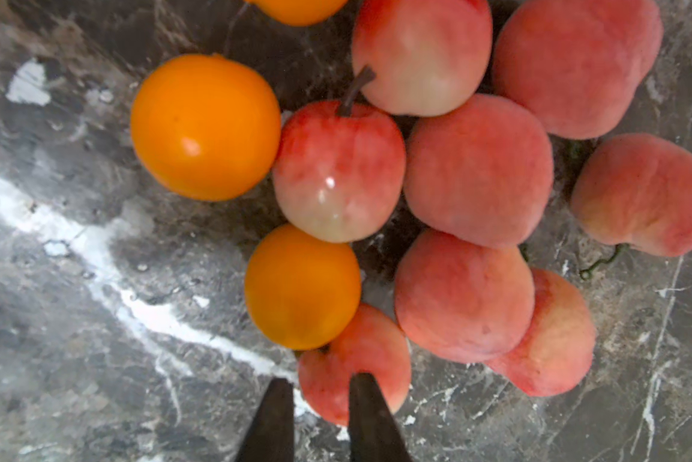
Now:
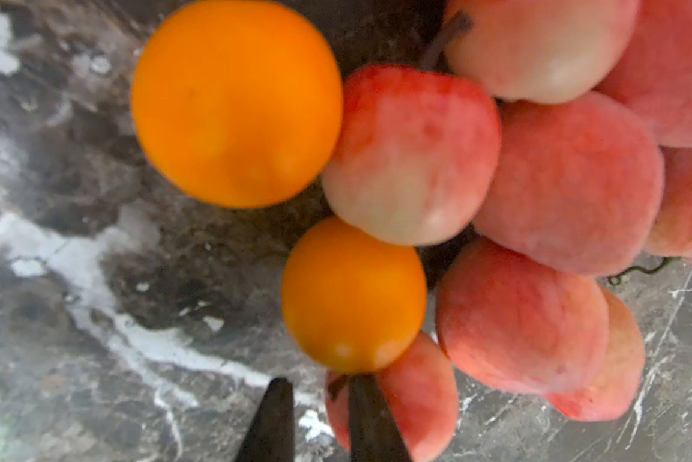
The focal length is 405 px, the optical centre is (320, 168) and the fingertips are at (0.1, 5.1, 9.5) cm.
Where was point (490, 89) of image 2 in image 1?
[386, 110]
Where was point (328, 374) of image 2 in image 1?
[294, 349]
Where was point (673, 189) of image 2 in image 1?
[605, 180]
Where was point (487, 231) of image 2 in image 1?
[421, 217]
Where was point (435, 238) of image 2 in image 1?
[359, 236]
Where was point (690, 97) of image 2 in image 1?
[569, 94]
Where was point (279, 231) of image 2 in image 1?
[251, 222]
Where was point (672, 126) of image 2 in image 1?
[565, 120]
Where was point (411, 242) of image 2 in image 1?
[341, 240]
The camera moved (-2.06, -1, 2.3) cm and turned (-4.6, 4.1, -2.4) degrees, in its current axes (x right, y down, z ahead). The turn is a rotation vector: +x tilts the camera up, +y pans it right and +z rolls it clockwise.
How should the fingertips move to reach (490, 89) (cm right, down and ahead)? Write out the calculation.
In image 1: (386, 110)
Lens distortion: small
Without the rotation = (386, 110) rotated by (4.6, -4.1, 2.4) degrees = (360, 79)
Shift in x = 360 − 490 = -130 px
Pixels from centre = 360 − 320 = 40 px
Depth = (focal length × move right − pixels from centre × move ahead) / shift = (405 × (-2.06) − 40 × 2.3) / (-130) = (-834.3 − 92) / (-130) = -926.3 / (-130) = 7.1 cm
Right of the camera = (x − centre x) × depth / focal length = (490 − 320) × 7.1 / 405 = 3.0 cm
Down from the camera = (y − centre y) × depth / focal length = (89 − 168) × 7.1 / 405 = -1.4 cm
From the fingertips = (right, down, depth) − fingertips = (3.0, -1.4, 7.1) − (0.1, 5.1, 9.5) = (2.9, -6.5, -2.4) cm
Is that point where the fingertips would close? no
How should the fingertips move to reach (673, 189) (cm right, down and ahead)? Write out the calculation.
In image 1: (605, 180)
Lens distortion: small
Without the rotation = (605, 180) rotated by (4.6, -4.1, 2.4) degrees = (564, 158)
Shift in x = 564 − 673 = -109 px
Pixels from centre = 564 − 320 = 244 px
Depth = (focal length × move right − pixels from centre × move ahead) / shift = (405 × (-2.06) − 244 × 2.3) / (-109) = (-834.3 − 561.2) / (-109) = -1395.5 / (-109) = 12.8 cm
Right of the camera = (x − centre x) × depth / focal length = (673 − 320) × 12.8 / 405 = 11.2 cm
Down from the camera = (y − centre y) × depth / focal length = (189 − 168) × 12.8 / 405 = 0.7 cm
From the fingertips = (right, down, depth) − fingertips = (11.2, 0.7, 12.8) − (0.1, 5.1, 9.5) = (11.1, -4.4, 3.3) cm
Is that point where the fingertips would close? no
